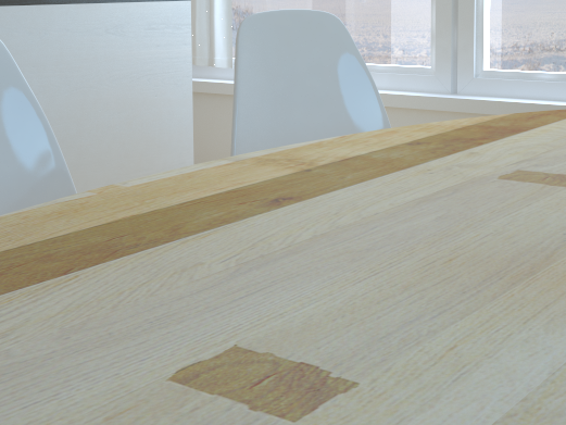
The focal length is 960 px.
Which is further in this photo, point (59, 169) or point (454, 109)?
point (454, 109)

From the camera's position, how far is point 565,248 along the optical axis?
0.83m

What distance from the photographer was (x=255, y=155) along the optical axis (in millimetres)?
1260

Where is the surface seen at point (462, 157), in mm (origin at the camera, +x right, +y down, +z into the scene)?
(229, -72, 1246)

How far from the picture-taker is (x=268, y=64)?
191 cm

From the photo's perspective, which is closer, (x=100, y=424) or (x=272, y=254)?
(x=100, y=424)

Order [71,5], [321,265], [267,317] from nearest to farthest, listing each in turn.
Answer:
[267,317] → [321,265] → [71,5]

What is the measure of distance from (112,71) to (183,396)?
7.06ft

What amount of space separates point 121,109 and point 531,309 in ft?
6.84

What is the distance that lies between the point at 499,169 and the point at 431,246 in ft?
1.21

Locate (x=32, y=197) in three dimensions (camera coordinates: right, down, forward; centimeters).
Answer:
(-38, -2, 146)

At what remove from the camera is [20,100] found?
1.45m

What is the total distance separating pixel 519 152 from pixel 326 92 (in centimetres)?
76

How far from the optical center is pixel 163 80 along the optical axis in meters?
2.76

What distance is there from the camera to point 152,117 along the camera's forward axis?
2746 millimetres

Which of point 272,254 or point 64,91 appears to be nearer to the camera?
point 272,254

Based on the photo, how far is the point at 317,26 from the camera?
77.7 inches

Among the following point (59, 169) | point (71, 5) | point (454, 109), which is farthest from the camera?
point (454, 109)

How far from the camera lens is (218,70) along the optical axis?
4198 mm

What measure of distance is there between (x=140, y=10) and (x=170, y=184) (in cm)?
167

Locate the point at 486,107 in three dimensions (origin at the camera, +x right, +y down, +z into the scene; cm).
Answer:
(71, -37, 338)

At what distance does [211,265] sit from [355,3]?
3132mm

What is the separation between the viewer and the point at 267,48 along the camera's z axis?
6.26ft
